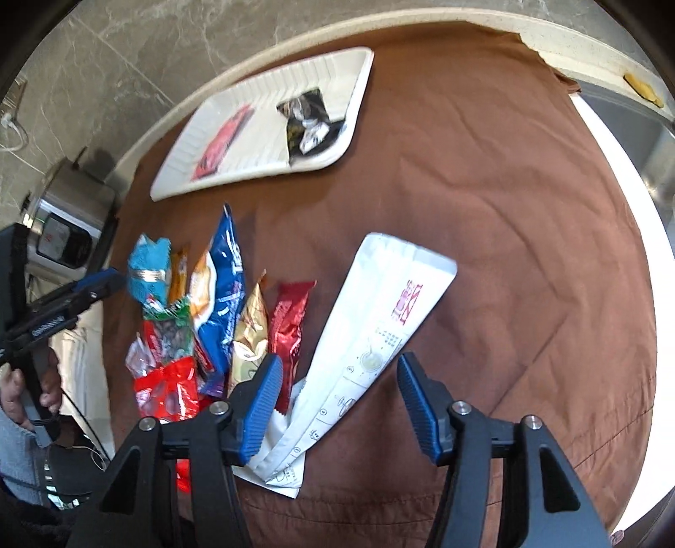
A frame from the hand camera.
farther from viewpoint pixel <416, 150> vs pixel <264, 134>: Pixel <264, 134>.
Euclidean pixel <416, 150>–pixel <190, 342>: 8.9 inches.
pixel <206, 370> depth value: 6.3 inches.
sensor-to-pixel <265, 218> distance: 7.9 inches.
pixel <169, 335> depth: 7.1 inches.
